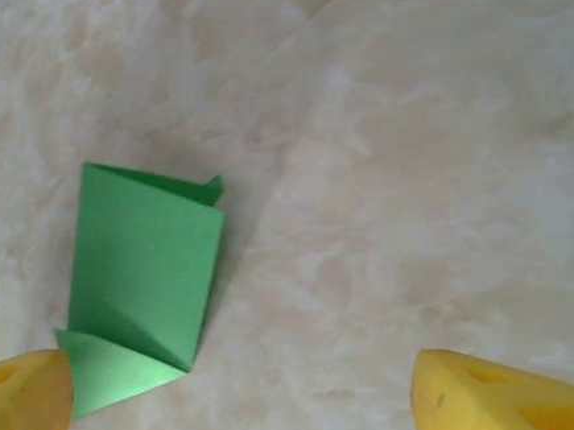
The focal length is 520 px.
Measured along the approach axis, the fingertips are short of the paper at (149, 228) by 18.1 cm.
Seen from the wrist camera, the paper is offset from the fingertips by 5.0 cm to the left.
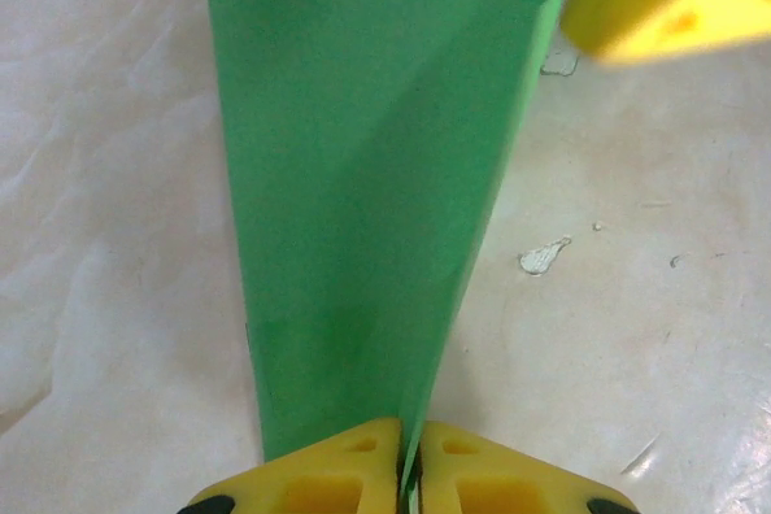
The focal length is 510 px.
Measured along the approach axis, the fingertips are short of the green paper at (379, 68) by 6.0 cm.
Seen from the wrist camera, the green paper is offset from the fingertips by 0.8 cm to the left.
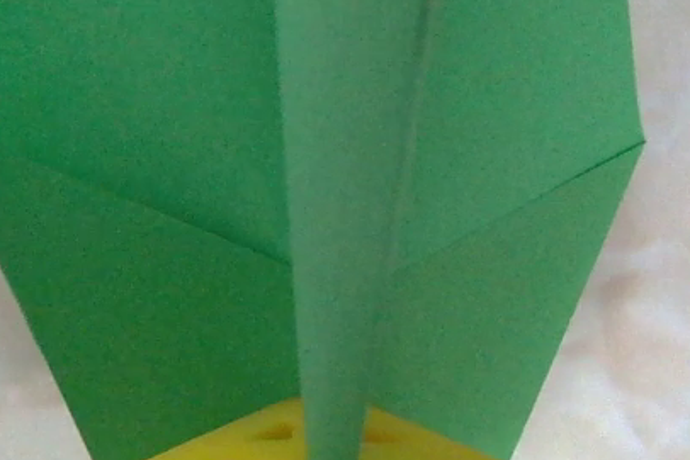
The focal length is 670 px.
Measured along the approach axis, the fingertips are short of the green paper at (182, 63) by 1.4 cm.
Seen from the wrist camera, the green paper at (182, 63) is offset from the fingertips by 1.8 cm to the left.
